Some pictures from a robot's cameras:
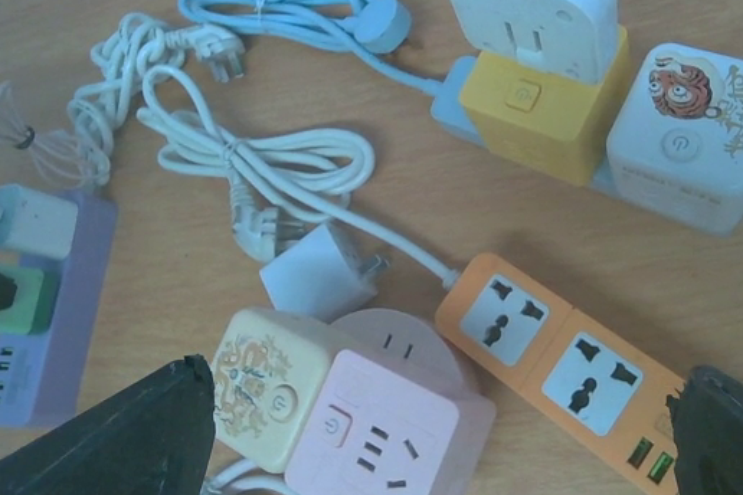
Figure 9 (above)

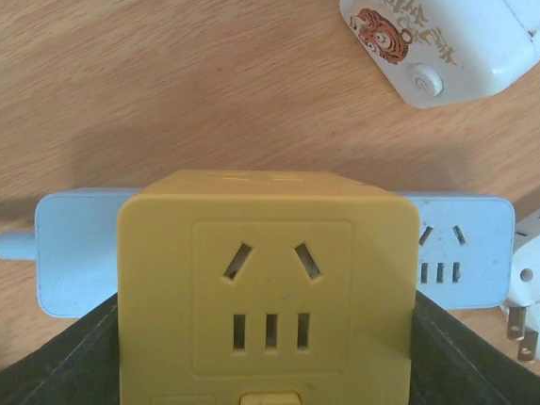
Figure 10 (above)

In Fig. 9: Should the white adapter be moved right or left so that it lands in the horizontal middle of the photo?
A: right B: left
B
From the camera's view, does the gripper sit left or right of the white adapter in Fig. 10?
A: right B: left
B
